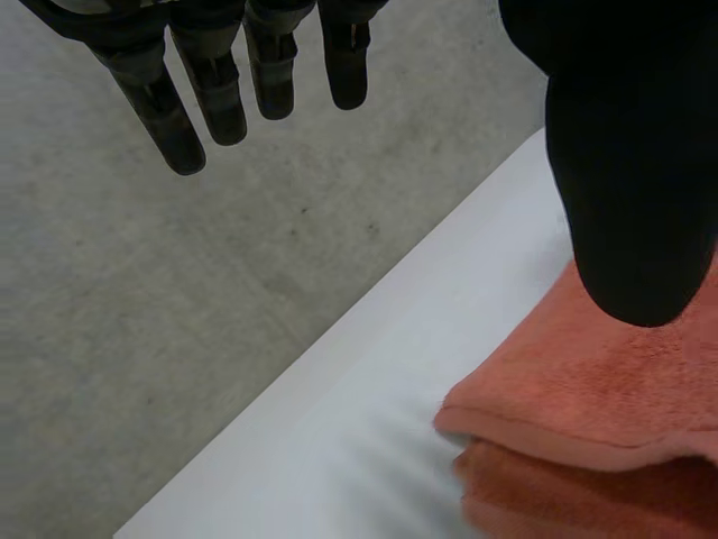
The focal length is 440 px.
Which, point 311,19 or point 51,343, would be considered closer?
point 51,343

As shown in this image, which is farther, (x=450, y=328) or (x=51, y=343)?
(x=51, y=343)

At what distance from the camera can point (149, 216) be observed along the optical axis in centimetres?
60.5

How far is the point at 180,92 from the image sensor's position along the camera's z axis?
2.056 ft

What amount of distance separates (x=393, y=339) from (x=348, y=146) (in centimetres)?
37.8

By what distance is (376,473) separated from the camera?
12.46 inches

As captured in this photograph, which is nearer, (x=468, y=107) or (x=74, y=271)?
(x=74, y=271)

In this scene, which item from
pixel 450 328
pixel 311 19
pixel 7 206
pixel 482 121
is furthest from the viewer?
pixel 482 121

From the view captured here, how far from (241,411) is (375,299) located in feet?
0.840

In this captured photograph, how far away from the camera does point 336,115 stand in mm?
726

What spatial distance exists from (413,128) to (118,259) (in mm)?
524

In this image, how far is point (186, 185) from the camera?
2.056ft

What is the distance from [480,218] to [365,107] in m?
0.281

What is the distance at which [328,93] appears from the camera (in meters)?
0.720

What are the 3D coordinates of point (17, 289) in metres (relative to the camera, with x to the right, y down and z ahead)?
(-0.424, 0.020, 0.540)

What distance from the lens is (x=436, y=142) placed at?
80.8cm

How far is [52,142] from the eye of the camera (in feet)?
1.844

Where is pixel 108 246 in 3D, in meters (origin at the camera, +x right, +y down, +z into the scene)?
(-0.335, -0.036, 0.582)

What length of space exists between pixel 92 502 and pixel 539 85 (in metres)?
1.063

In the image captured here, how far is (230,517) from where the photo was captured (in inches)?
15.69

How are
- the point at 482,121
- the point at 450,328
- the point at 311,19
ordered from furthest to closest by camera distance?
the point at 482,121
the point at 311,19
the point at 450,328

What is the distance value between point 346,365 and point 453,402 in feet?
0.744

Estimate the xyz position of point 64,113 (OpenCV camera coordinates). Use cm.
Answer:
(-38.5, -20.8, 56.9)
